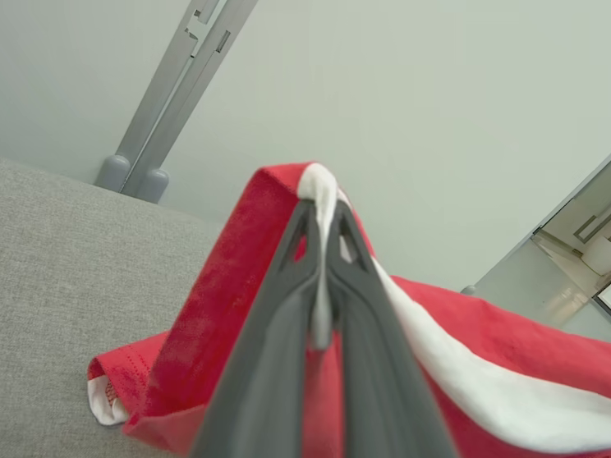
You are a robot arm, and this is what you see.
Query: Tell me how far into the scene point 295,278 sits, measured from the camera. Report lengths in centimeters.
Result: about 7.8 cm
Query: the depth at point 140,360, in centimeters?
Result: about 23.2 cm
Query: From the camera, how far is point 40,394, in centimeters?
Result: about 21.1 cm
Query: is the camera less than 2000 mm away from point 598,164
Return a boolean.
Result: true
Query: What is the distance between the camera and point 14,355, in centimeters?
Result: about 21.6 cm
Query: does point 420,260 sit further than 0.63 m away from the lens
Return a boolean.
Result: true
